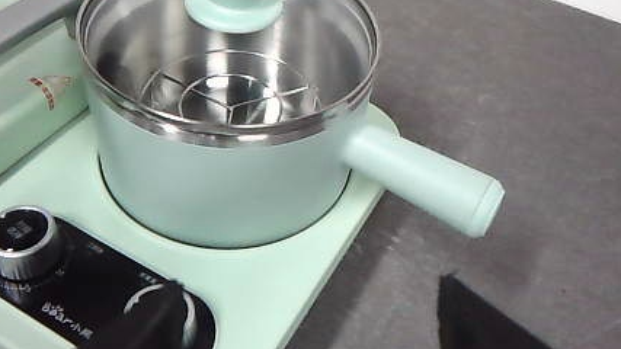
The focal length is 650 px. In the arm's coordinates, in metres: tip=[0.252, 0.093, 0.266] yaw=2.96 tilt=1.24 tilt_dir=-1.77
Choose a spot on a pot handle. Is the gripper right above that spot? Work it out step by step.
Pot handle: at (445, 188)
Going straight down, the gripper lands: below the picture
Offset right in the picture ≈ 0.074 m
Offset up in the picture ≈ 0.156 m
Picture right, in the arm's axes = (cos(yaw), sin(yaw)) = (cos(2.96), sin(2.96)) = (-0.984, 0.181)
Picture up, in the arm's axes = (-sin(yaw), cos(yaw)) = (-0.181, -0.984)
Move = offset right * picture right + offset up * picture up = 0.074 * (-0.984, 0.181) + 0.156 * (-0.181, -0.984) = (-0.101, -0.140) m
New position = tip + move = (0.252, 0.093) + (-0.101, -0.140) = (0.151, -0.047) m
Length of the move = sqrt((-0.101)^2 + (-0.140)^2) = 0.173 m
Lined up (within 0.02 m)? 0.173 >= 0.02, so no
